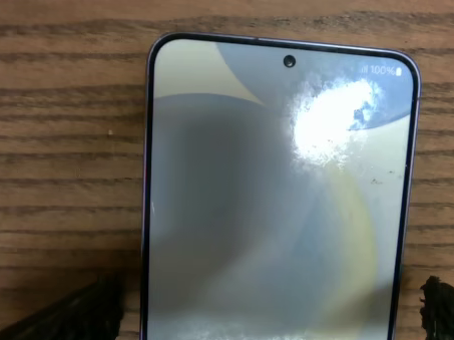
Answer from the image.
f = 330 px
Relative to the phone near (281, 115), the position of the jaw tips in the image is lower.
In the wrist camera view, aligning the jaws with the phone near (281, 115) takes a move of 0.003 metres right and 0.047 metres up.
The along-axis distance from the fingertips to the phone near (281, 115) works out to 0.023 metres.
